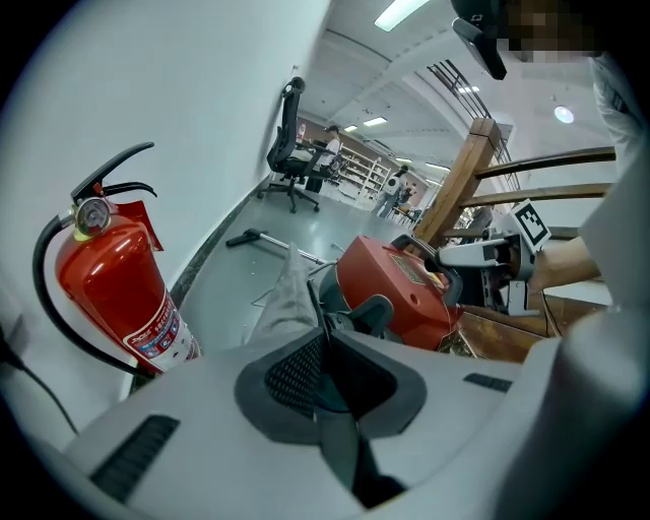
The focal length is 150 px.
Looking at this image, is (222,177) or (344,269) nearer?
(344,269)

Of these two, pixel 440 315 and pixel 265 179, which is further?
pixel 265 179

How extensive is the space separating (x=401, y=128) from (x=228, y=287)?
17.992 feet

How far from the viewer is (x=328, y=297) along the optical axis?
0.223 meters

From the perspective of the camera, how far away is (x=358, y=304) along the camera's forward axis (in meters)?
0.171

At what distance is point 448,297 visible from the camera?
6.35 inches

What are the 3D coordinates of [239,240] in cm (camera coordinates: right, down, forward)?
(-44.1, -8.3, 71.9)

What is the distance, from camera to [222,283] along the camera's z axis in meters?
0.521

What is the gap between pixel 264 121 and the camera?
844 millimetres

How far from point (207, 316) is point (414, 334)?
55.2cm

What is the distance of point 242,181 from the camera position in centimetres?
87.4

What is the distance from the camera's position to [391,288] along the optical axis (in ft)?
0.476

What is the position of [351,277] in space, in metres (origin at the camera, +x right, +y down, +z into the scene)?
(0.034, 0.027, 0.193)

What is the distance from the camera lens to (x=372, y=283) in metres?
0.164

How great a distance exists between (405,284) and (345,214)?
1.993m

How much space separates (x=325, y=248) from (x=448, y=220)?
32.78 inches

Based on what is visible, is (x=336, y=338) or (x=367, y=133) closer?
(x=336, y=338)
